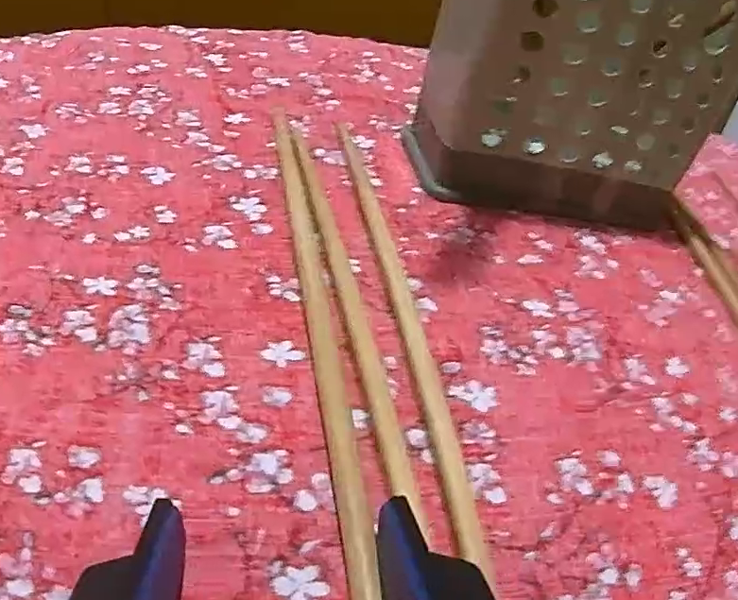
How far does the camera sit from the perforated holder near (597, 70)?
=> Around 7.6 in.
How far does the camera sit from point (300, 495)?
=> Around 5.1 in.
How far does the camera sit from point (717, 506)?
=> Around 6.1 in.
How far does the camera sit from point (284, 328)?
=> Around 6.5 in.
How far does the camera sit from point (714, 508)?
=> Around 6.1 in.
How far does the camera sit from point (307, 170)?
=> Around 8.6 in.
